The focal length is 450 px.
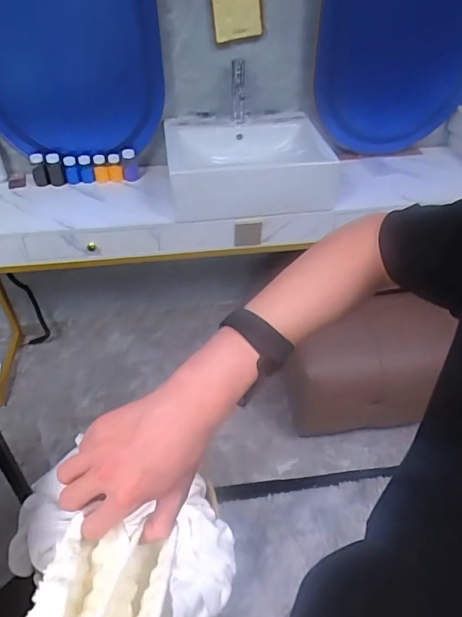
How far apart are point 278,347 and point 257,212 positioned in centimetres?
110.1

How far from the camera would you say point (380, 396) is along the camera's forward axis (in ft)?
5.380

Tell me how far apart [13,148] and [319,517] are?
1669 millimetres

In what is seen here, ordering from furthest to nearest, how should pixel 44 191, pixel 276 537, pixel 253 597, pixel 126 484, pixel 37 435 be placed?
pixel 37 435 → pixel 44 191 → pixel 276 537 → pixel 253 597 → pixel 126 484

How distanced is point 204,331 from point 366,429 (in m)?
0.846

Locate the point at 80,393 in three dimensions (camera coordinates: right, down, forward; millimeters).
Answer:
(-641, 363, 1936)

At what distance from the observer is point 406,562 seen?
1.177ft

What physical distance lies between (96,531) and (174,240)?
118.3 centimetres

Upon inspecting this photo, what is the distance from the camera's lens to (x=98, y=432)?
37.7 centimetres

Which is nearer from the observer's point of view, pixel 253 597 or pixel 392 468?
pixel 253 597

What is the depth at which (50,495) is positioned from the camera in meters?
1.106

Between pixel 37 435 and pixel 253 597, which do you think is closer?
pixel 253 597

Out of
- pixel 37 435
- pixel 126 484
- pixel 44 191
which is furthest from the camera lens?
pixel 37 435

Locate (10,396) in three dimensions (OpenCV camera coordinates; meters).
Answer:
(-0.947, 0.378, 1.945)

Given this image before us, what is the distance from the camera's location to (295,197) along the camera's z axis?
1.434 m

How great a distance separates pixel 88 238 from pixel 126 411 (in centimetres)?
115.1

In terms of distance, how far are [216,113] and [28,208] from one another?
2.364 ft

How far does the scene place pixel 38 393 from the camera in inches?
77.99

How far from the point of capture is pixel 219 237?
57.82 inches

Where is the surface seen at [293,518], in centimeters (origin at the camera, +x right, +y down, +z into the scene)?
(20.8, 69.9, 151.2)

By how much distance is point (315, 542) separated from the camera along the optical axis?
1.463m

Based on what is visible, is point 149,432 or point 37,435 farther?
point 37,435

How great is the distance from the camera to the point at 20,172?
163.3 centimetres
